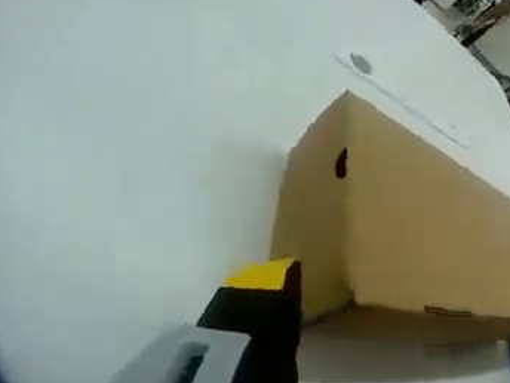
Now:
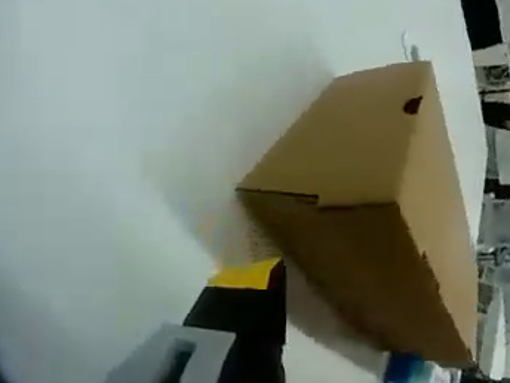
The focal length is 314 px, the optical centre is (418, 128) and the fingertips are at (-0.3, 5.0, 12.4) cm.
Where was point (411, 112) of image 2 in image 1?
[341, 174]
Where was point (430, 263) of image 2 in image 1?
[441, 307]
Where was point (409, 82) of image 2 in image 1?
[336, 135]
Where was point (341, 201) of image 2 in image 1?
[331, 307]
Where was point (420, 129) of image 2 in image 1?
[353, 187]
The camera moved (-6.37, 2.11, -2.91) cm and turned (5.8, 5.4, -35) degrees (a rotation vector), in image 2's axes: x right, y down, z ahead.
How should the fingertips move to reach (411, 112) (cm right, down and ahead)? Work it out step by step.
In image 1: (341, 174)
Lens distortion: small
Corrected for the turn = (341, 174) rotated by (-5.8, -5.4, 35) degrees = (287, 143)
Shift in x = 287 - 411 = -124 px
Pixels from centre = 287 - 418 = -131 px
Depth = (focal length * move right - pixels from centre * move ahead) / shift = (314 * (-6.37) - (-131) * (-2.91)) / (-124) = (-2000.18 - 381.21) / (-124) = -2381.39 / (-124) = 19.2 cm
Right of the camera = (x - centre x) * depth / focal length = (411 - 418) * 19.2 / 314 = -0.4 cm
Down from the camera = (y - centre y) * depth / focal length = (112 - 128) * 19.2 / 314 = -1.0 cm
Offset = (right, down, depth) - fingertips = (-0.4, -1.0, 19.2) - (-0.3, 5.0, 12.4) = (-0.1, -6.0, 6.8) cm
Is that point where the fingertips would close? no
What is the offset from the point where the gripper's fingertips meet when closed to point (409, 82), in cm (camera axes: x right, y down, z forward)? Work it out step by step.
In image 1: (336, 135)
Lens distortion: small
Corrected for the turn = (336, 135) rotated by (-5.8, -5.4, 35) degrees = (307, 107)
Shift in x = 307 - 409 = -102 px
Pixels from centre = 307 - 418 = -111 px
Depth = (focal length * move right - pixels from centre * move ahead) / shift = (314 * (-6.37) - (-111) * (-2.91)) / (-102) = (-2000.18 - 323.01) / (-102) = -2323.19 / (-102) = 22.8 cm
Right of the camera = (x - centre x) * depth / focal length = (409 - 418) * 22.8 / 314 = -0.7 cm
Down from the camera = (y - centre y) * depth / focal length = (82 - 128) * 22.8 / 314 = -3.3 cm
Offset = (right, down, depth) - fingertips = (-0.7, -3.3, 22.8) - (-0.3, 5.0, 12.4) = (-0.4, -8.3, 10.4) cm
Is that point where the fingertips would close? no
